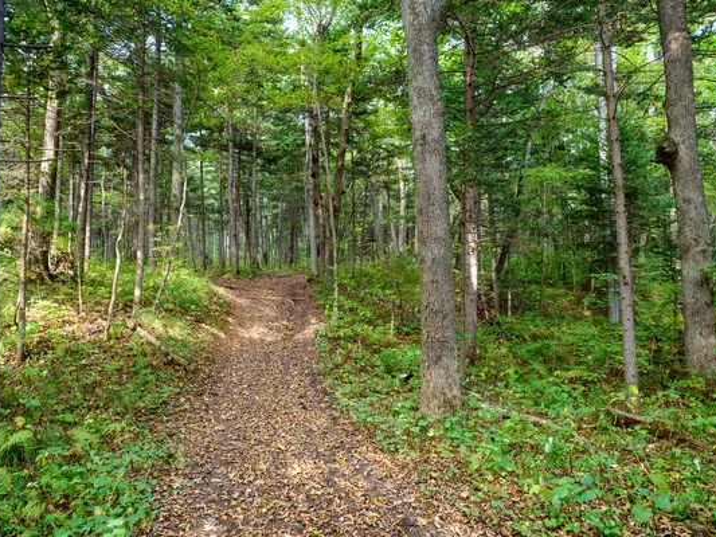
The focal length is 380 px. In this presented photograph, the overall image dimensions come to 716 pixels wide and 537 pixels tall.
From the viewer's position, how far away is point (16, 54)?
6.36 metres

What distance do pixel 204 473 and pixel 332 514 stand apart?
5.90 feet

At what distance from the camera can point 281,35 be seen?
14.1 m

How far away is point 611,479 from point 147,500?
16.0 ft

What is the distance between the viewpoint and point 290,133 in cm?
2061

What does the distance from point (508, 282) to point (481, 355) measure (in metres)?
6.73

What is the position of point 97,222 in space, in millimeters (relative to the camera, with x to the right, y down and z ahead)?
(-21599, -3835, 30341)

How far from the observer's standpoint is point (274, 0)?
11796 mm

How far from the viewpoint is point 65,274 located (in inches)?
387

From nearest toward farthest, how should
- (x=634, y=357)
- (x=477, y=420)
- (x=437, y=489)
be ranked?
(x=437, y=489) < (x=477, y=420) < (x=634, y=357)

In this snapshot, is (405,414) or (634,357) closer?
(405,414)

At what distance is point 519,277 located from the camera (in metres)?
17.4

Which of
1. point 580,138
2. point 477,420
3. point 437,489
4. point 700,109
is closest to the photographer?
point 437,489

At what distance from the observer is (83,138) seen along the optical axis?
9.92 metres

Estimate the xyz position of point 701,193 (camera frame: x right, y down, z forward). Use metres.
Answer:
(6.22, -1.35, 7.12)

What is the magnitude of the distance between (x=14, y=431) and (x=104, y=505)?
6.87ft

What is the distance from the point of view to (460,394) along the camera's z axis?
5829 mm

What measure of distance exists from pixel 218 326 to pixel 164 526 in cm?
787

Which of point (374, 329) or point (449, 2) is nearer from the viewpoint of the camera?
point (449, 2)

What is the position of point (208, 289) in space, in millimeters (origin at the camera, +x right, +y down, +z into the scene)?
(-5379, 749, 13353)

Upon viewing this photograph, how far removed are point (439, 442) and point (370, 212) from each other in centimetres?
3164

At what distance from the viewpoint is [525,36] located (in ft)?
26.6

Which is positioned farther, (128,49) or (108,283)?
(108,283)
